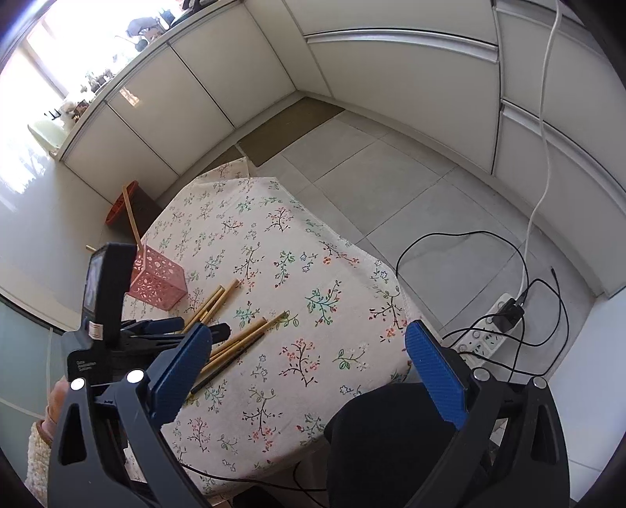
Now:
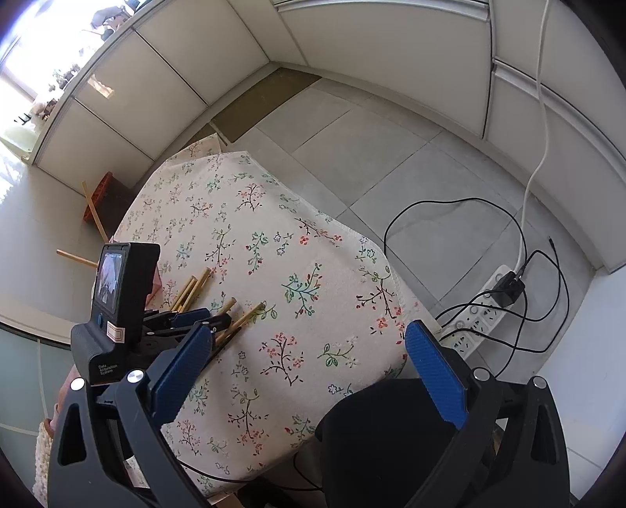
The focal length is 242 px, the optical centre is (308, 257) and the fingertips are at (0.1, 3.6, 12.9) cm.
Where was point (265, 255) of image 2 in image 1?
[292, 271]
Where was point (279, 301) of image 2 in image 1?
[302, 311]
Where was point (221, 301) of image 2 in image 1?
[247, 309]
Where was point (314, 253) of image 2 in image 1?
[335, 272]
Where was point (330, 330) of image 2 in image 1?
[345, 337]
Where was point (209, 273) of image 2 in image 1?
[237, 284]
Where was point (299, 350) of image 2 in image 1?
[316, 354]
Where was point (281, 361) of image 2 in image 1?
[299, 364]
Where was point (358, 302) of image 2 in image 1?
[371, 314]
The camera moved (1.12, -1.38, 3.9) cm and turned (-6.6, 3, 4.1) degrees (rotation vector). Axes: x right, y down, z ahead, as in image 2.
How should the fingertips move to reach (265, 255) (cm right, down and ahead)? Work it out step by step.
In image 1: (292, 271)
Lens distortion: small
Without the rotation = (292, 271) rotated by (6.6, -3, -4.1) degrees = (279, 245)
Parallax in x = 279 - 265 = 14 px
Pixels from centre = 279 - 308 = -29 px
Depth = (focal length * move right - pixels from centre * move ahead) / parallax = (242 * 1.12 - (-29) * 3.9) / 14 = (271.04 - (-113.1)) / 14 = 384.14 / 14 = 27.4 cm
Right of the camera = (x - centre x) * depth / focal length = (265 - 308) * 27.4 / 242 = -4.9 cm
Down from the camera = (y - centre y) * depth / focal length = (255 - 257) * 27.4 / 242 = -0.2 cm
Offset = (right, down, depth) - fingertips = (-4.9, -0.2, 27.4) - (0.1, 3.6, 12.9) = (-5.0, -3.8, 14.5) cm
Between the fingers? no
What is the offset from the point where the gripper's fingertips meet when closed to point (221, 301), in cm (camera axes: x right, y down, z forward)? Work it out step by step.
In image 1: (247, 309)
Lens distortion: too large to triangulate
Depth ≈ 28.5 cm
Right of the camera ≈ -10.9 cm
Down from the camera ≈ 5.5 cm
Offset = (right, down, depth) - fingertips = (-10.9, 5.5, 28.5) - (0.1, 3.6, 12.9) = (-11.0, 1.9, 15.6) cm
Between the fingers? no
